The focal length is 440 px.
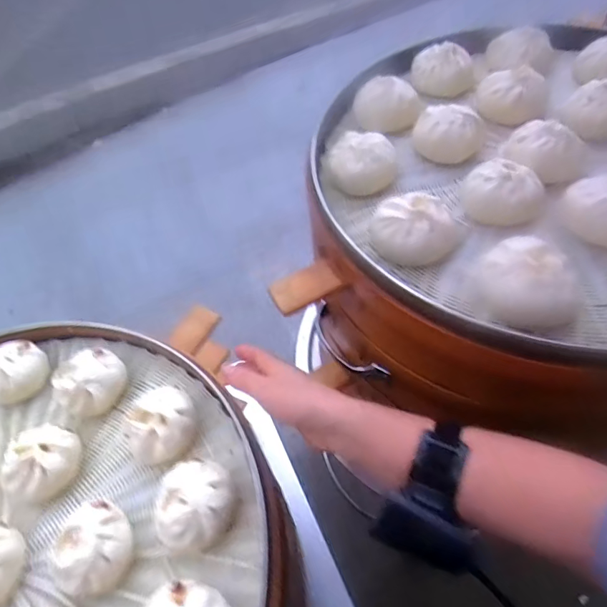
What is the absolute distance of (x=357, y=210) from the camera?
460 millimetres

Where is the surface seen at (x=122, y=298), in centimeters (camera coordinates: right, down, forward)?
(-76.6, -2.0, 185.3)

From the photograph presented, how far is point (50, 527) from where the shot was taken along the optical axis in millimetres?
407

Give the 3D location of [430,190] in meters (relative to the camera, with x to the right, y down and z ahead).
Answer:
(0.137, -0.122, 0.472)

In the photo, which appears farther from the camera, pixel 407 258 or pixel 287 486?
pixel 287 486

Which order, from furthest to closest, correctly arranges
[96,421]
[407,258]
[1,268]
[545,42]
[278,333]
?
[1,268] → [278,333] → [545,42] → [96,421] → [407,258]

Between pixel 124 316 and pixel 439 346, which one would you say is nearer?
pixel 439 346

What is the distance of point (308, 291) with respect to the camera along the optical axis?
1.413 feet

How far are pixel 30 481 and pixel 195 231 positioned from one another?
5.148 feet

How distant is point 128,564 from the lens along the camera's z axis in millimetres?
381

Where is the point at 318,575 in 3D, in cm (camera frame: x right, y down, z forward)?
(2.3, 41.9, 67.5)

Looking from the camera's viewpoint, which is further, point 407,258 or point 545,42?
point 545,42

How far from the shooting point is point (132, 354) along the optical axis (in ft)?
1.690

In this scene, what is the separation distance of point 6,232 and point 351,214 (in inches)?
84.02

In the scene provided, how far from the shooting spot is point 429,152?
0.480 meters

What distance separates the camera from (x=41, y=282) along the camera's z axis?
6.013 feet

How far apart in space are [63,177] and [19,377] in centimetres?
223.4

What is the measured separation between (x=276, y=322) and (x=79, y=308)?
0.839 metres

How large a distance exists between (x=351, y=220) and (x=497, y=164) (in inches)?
5.84

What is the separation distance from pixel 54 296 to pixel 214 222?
2.380 ft

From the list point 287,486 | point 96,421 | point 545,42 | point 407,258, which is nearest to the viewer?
point 407,258

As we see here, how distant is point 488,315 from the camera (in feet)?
1.242

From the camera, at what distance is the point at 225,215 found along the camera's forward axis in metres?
1.863
